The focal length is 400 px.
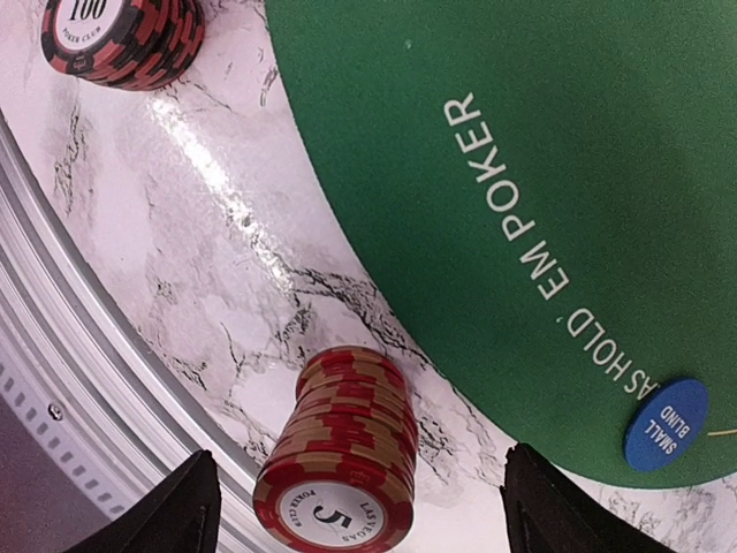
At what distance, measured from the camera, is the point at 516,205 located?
115mm

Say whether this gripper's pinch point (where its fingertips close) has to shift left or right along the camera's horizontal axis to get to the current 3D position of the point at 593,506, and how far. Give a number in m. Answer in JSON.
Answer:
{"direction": "right", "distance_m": 0.046}

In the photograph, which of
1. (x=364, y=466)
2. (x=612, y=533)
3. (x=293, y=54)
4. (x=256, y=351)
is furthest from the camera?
(x=256, y=351)

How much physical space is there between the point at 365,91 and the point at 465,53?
0.033m

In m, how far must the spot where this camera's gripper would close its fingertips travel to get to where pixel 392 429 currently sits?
0.014

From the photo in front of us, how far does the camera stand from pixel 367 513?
82 millimetres

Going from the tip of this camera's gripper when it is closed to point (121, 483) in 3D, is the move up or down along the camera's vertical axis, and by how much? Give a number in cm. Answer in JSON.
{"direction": "down", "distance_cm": 6.1}

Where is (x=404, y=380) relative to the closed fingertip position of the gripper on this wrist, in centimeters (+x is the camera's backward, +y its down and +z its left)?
(-4.0, -1.5, -1.5)

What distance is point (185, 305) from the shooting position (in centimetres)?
13.4

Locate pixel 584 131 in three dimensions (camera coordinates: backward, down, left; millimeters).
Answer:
(-107, -45, -72)

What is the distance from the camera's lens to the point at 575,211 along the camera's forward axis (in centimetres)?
11.4

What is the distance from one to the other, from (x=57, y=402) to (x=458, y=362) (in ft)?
0.639

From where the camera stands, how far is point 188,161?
0.395ft

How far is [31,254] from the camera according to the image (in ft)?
0.444

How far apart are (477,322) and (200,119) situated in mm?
112

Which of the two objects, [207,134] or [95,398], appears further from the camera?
[95,398]

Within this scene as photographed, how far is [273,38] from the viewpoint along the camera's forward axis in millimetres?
106

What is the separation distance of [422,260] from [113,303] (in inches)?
4.70

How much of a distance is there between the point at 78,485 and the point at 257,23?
10.11 inches

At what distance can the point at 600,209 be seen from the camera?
0.113 metres

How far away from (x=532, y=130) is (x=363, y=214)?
0.193ft

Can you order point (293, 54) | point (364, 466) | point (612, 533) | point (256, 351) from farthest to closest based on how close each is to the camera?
point (256, 351) > point (293, 54) > point (364, 466) > point (612, 533)

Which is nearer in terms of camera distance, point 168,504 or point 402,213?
point 168,504

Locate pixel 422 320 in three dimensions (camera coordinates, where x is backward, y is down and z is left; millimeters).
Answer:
(-127, 15, -20)

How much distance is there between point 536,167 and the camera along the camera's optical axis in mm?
111

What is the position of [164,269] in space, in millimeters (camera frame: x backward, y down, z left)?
(-131, -2, 70)
